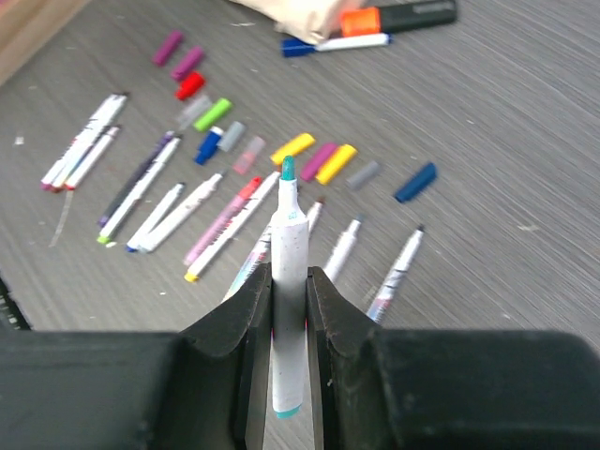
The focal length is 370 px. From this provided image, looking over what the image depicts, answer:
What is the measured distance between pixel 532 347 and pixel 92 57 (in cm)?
52.1

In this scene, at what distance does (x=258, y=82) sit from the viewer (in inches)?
14.74

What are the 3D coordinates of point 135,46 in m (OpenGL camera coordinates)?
(-0.184, 0.211, -0.420)

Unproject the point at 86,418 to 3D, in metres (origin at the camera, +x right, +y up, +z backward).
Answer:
(-0.017, -0.015, -0.030)

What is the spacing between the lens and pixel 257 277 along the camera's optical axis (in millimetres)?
125

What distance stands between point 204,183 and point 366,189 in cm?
15.1

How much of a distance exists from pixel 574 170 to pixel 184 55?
15.37 inches

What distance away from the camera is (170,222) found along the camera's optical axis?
0.351m

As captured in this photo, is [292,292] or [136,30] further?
[136,30]

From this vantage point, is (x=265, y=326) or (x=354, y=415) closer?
(x=354, y=415)

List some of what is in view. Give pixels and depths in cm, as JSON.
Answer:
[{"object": "orange cap", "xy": [360, 22], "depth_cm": 34.7}, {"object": "uncapped white pens", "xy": [192, 203], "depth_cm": 34.9}, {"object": "blue-capped white pen", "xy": [333, 41], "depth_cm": 35.3}]

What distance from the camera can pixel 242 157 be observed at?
1.155ft

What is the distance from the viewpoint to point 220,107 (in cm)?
36.6

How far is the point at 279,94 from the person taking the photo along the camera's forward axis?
14.40 inches

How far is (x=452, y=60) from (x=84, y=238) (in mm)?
400

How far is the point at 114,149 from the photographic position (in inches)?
15.50

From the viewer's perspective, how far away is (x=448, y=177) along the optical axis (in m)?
0.313

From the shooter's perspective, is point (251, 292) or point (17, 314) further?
point (17, 314)
